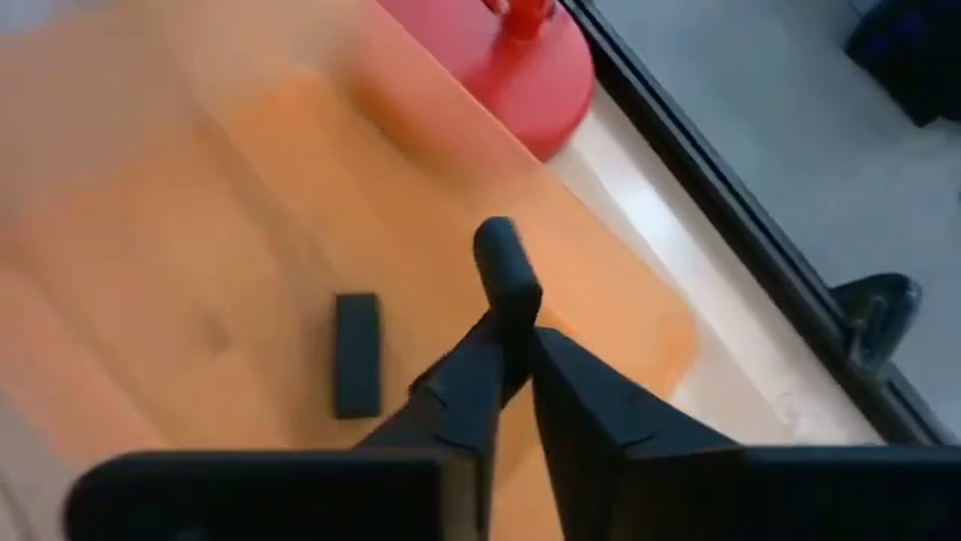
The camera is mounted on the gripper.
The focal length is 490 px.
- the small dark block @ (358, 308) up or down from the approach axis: down
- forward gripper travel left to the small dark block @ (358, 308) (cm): 10
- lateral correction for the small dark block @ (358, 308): left
